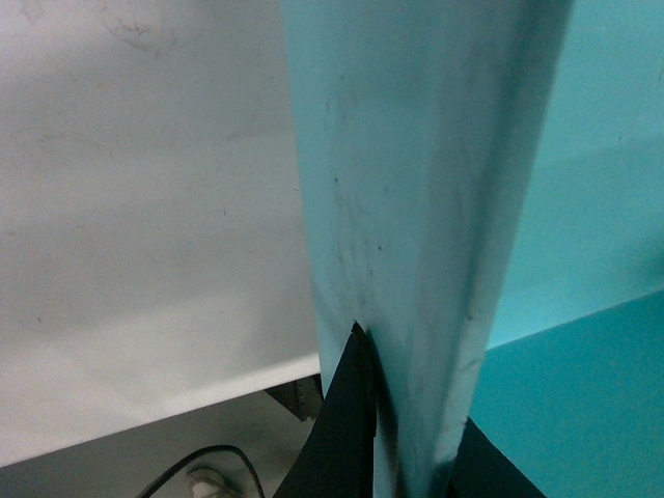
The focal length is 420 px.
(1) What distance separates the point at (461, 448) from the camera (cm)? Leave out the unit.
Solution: 6.5
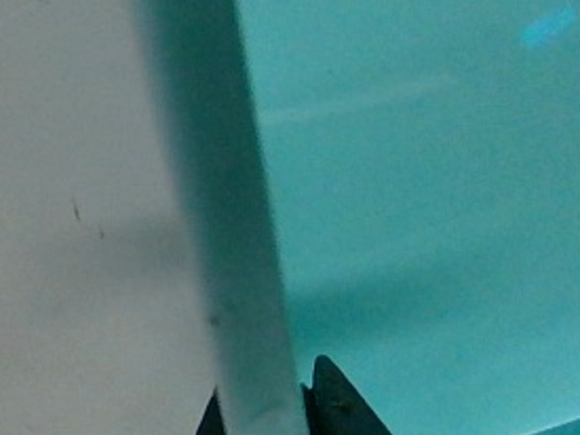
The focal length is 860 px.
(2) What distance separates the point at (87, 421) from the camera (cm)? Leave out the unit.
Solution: 18.0
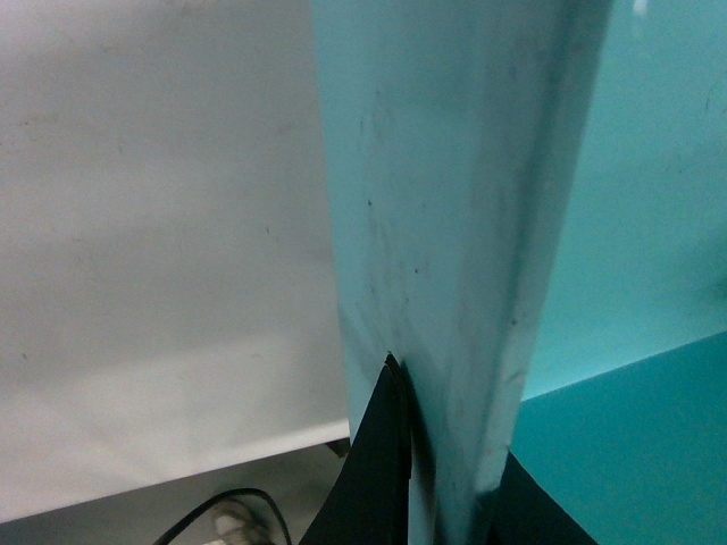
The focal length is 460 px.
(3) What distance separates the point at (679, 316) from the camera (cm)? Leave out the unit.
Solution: 21.6
